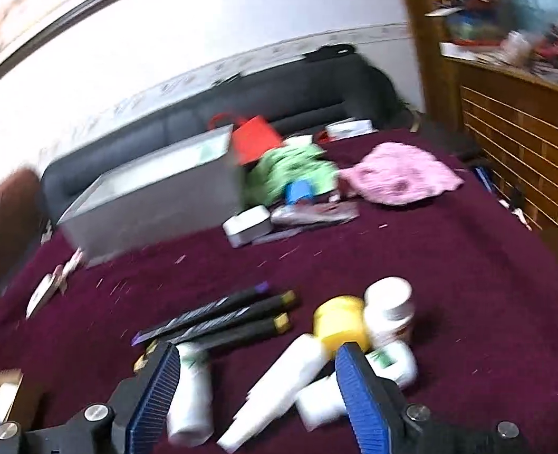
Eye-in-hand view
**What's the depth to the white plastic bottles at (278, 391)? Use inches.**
8 inches

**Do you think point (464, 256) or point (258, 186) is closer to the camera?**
point (464, 256)

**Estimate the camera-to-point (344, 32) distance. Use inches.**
55 inches

